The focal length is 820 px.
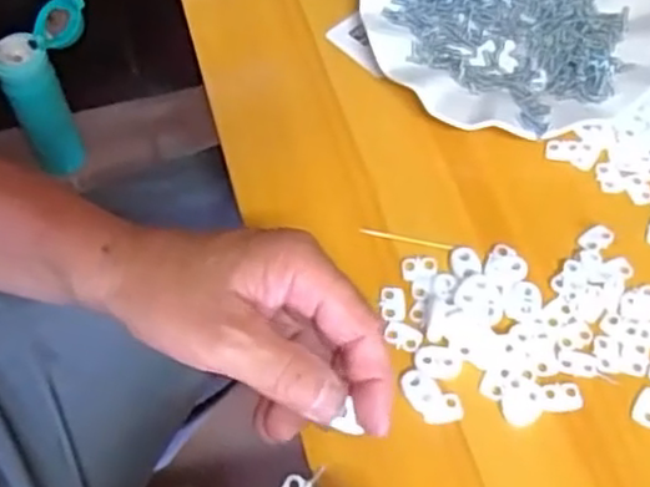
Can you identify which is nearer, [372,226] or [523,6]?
[372,226]

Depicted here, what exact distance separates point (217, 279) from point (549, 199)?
219mm

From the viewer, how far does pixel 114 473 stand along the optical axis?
1.689ft

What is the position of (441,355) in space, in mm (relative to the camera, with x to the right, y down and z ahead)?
(57, 55, 415)

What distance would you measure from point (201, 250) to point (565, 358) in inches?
7.68

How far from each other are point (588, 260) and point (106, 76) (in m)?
0.746

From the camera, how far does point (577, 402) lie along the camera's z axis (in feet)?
1.342

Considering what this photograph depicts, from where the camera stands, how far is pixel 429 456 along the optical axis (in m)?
0.398

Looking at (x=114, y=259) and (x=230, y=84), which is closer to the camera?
(x=114, y=259)

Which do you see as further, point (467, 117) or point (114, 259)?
point (467, 117)

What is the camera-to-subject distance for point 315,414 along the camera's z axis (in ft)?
1.128

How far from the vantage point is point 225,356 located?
1.079ft

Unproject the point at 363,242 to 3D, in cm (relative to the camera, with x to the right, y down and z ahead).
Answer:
(2.0, -0.1, 44.8)

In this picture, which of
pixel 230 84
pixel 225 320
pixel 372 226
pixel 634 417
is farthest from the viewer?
pixel 230 84

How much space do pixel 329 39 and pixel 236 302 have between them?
0.243m

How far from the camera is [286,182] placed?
0.467 m

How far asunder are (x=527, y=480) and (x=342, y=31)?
28.6 centimetres

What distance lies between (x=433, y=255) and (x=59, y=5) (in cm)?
60.1

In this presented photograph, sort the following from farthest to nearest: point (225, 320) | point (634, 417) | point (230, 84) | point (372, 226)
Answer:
point (230, 84) > point (372, 226) > point (634, 417) > point (225, 320)

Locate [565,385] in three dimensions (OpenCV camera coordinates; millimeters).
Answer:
(116, 68, 412)

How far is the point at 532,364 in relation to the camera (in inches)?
16.37

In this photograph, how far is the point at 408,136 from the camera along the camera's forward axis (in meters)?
0.487

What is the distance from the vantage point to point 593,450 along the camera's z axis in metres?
0.400
